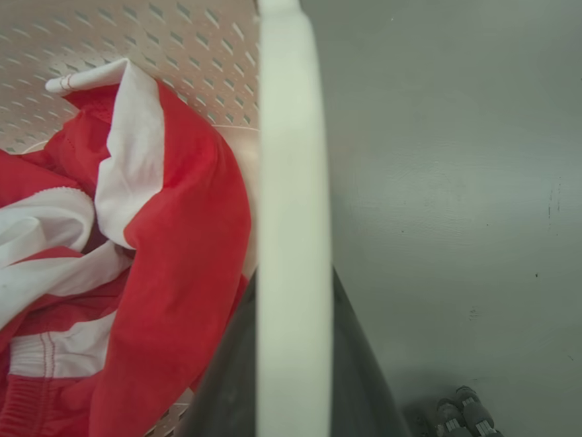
Question: Give an estimate of the distance between the surface at column 532, row 2 and the surface at column 525, row 74. I need it in inches. Digits only.
Answer: 3.1

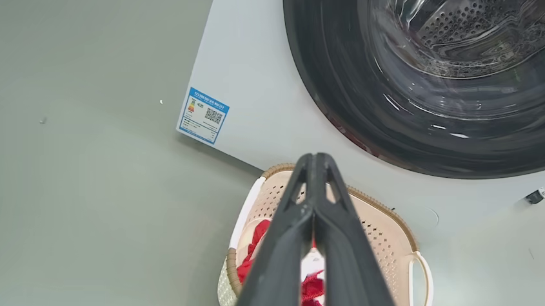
Question: Give an estimate of the distance between the surface at column 82, row 261 and the surface at column 261, row 69. I need it in inches. Digits only.
Answer: 14.4

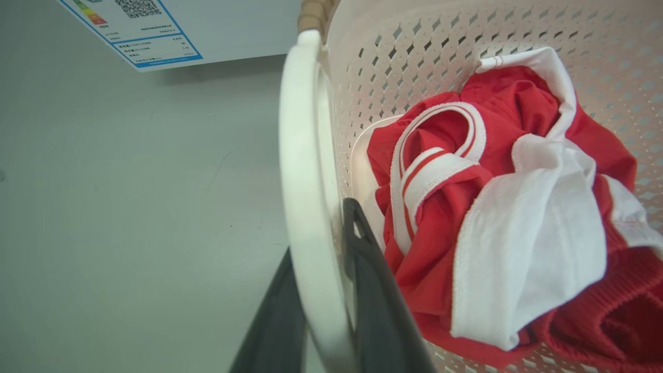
Question: Give an estimate of the distance between the surface at column 559, row 66 and the surface at column 515, row 34. I need it in inches. Digits only.
Answer: 1.7

